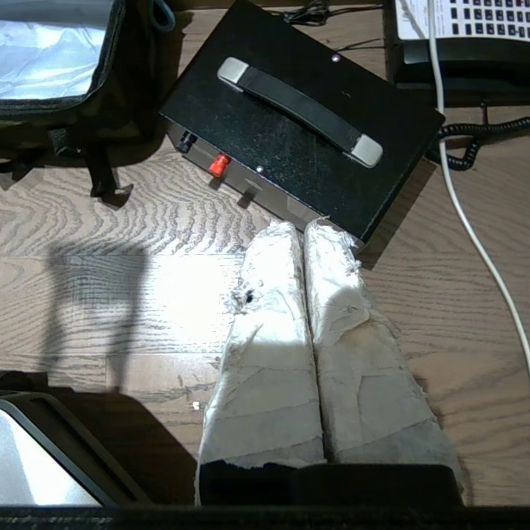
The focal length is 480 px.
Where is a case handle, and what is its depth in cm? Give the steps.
Pixel: (252, 82)
Edge pixels: (223, 63), (380, 157)
Apparent size = sqrt((380 - 223)^2 + (157 - 63)^2) = 183 px
Actual size ≈ 19.9 cm
Depth = focal length * actual size / apparent size = 480 * 19.9 / 183 = 52.2 cm
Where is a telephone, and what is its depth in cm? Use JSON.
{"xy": [497, 56], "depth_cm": 58.8}
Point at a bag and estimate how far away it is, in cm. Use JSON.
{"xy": [55, 131], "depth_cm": 53.9}
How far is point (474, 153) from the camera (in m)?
0.635
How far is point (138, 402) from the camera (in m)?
0.621
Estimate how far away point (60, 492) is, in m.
0.362
